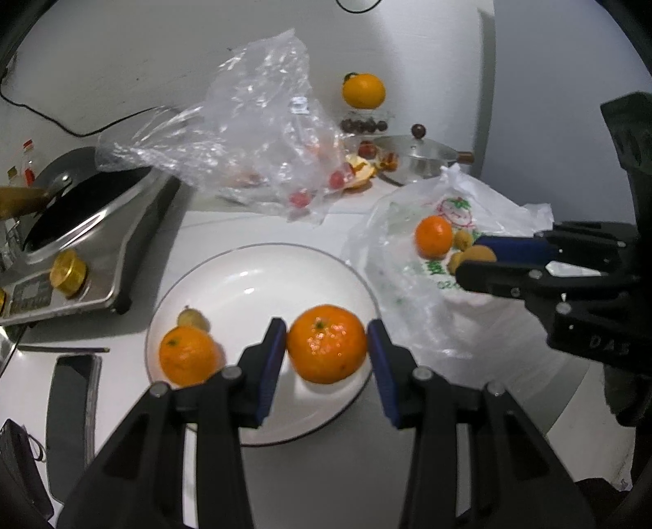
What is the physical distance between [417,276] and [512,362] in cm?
12.8

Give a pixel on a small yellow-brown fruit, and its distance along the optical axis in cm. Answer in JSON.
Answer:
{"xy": [193, 318], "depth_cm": 17.0}

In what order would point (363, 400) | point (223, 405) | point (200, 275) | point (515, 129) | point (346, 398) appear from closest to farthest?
point (223, 405)
point (346, 398)
point (363, 400)
point (200, 275)
point (515, 129)

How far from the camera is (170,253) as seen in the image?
0.283m

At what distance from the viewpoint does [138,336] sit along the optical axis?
0.185 m

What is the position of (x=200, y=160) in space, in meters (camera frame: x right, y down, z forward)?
(-0.183, -0.151, 0.311)

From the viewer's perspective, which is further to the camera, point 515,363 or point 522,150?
point 522,150

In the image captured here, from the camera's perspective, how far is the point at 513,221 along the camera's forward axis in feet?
0.927

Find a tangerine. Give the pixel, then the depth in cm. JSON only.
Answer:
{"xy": [327, 343], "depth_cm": 10.7}

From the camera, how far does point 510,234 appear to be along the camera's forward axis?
0.268 m

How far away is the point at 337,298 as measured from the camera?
20.5cm

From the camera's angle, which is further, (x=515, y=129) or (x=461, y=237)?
(x=515, y=129)

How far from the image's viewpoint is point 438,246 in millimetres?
244

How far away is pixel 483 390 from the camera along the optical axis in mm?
66

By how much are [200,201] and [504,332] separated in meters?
0.477

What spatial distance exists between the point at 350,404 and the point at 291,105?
358mm

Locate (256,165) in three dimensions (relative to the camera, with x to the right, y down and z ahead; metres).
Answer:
(-0.093, -0.132, 0.308)

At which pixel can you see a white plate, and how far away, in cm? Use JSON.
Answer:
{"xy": [253, 282], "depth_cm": 22.5}

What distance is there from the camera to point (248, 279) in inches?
8.84

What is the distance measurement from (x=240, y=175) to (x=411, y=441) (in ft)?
1.173
